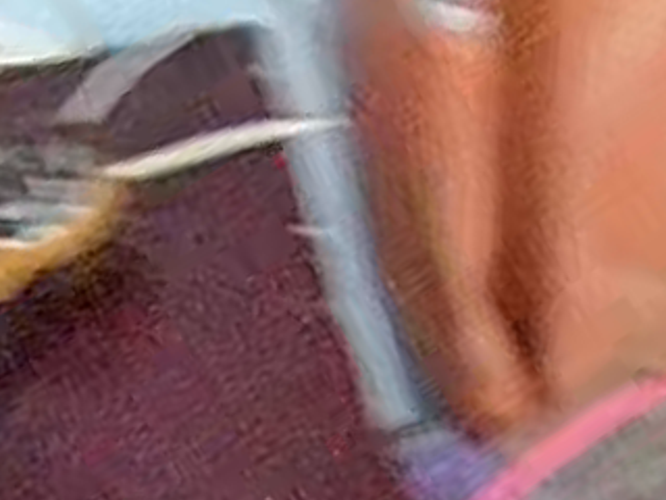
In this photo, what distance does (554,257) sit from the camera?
1.122 m

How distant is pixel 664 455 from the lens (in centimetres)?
124.3

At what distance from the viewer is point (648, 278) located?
112.7cm

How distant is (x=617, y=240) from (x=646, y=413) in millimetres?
200

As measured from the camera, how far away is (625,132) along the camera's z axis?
104.4 centimetres

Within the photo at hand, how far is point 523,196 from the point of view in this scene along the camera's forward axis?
1.037 metres

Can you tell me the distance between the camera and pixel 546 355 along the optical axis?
1188 millimetres

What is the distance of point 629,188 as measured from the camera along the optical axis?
1.069 metres

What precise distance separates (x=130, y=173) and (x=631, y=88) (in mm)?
400

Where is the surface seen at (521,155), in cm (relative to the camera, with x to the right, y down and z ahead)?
(13.2, -6.6, 99.7)

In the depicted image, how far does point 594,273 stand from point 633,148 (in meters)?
0.125

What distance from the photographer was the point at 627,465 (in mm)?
1259

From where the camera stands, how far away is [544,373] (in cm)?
119.8

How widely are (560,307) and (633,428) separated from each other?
0.514 feet

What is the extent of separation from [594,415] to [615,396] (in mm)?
24

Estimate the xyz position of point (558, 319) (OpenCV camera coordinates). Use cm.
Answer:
(18.8, 5.8, 116.8)

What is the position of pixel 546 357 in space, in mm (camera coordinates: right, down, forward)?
(182, 92, 1194)
